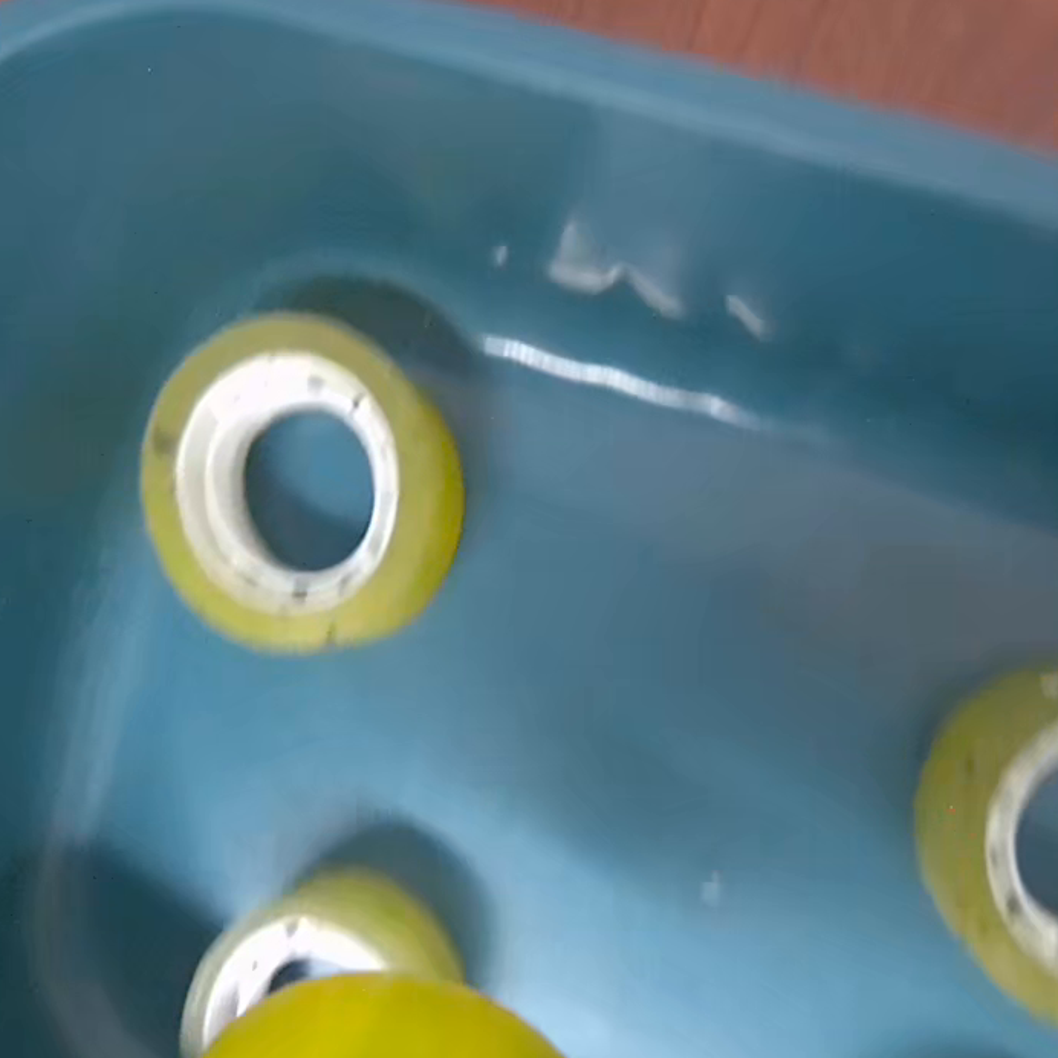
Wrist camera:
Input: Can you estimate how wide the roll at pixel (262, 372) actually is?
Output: 4.8 cm.
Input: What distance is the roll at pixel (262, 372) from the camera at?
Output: 15.6 cm.
